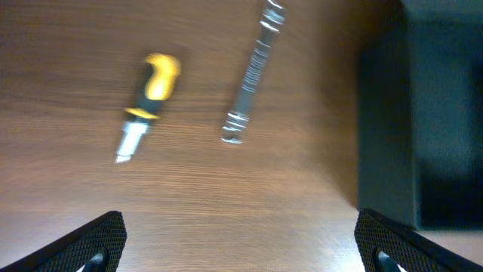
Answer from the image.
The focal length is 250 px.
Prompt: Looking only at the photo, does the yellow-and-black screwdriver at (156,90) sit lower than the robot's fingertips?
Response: Nope.

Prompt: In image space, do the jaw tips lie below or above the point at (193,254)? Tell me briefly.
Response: The jaw tips appear above the point at (193,254) in the image.

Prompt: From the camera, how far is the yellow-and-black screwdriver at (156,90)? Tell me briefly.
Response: The depth of the yellow-and-black screwdriver is 242mm.

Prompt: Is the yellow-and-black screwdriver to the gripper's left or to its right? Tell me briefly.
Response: The yellow-and-black screwdriver lies to the gripper's left.

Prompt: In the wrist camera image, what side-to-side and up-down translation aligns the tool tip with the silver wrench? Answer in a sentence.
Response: In the wrist camera view, aligning the jaws with the silver wrench takes a move of 32mm to the right and 61mm up.

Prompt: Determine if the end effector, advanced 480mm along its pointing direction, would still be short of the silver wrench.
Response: nope

